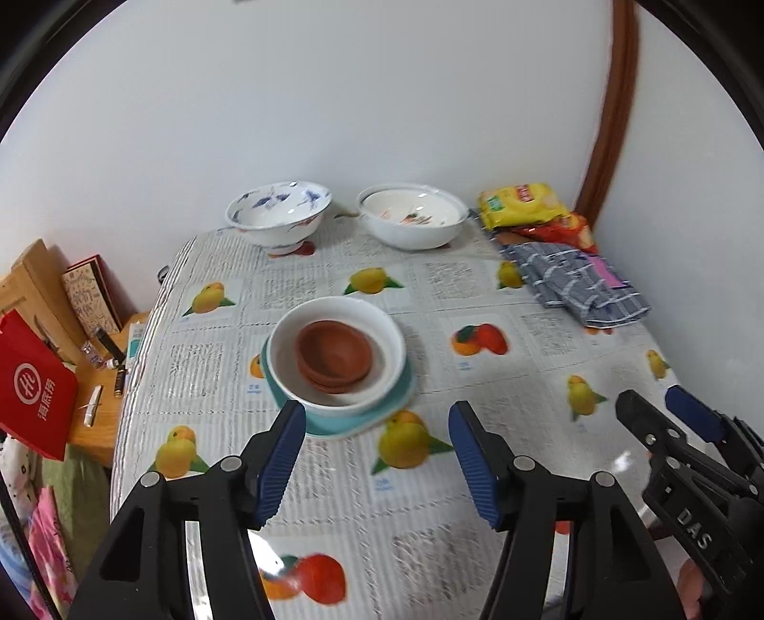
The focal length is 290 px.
Is the matte brown dish located at 333,352 more than 4.1 centimetres in width?

yep

Estimate, in the real 3D scene, the distance from the glossy white ceramic bowl located at 277,216 to the matte brown dish located at 333,352. I need it in centimeters. Number only.

35.9

farther from camera: the yellow snack packet located at 534,203 or the matte brown dish located at 333,352?

yellow snack packet

